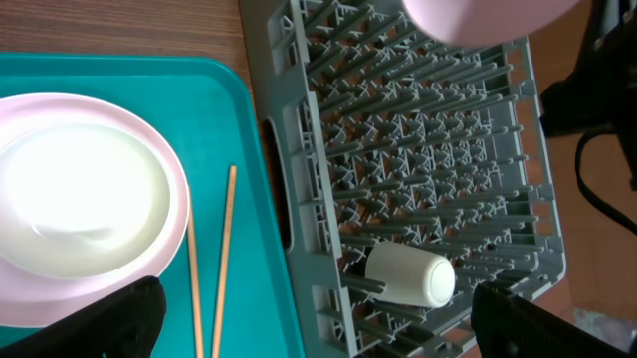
Say the depth of the surface at x=220, y=294.
33.5 centimeters.

I want to know how far the surface at x=316, y=281 is from the camera.
33.6 centimeters.

In terms of depth, which comes first from the camera: the surface at x=570, y=165 or the surface at x=91, y=47?
The surface at x=91, y=47.

Estimate depth: the surface at x=604, y=316.
74.3 centimeters.

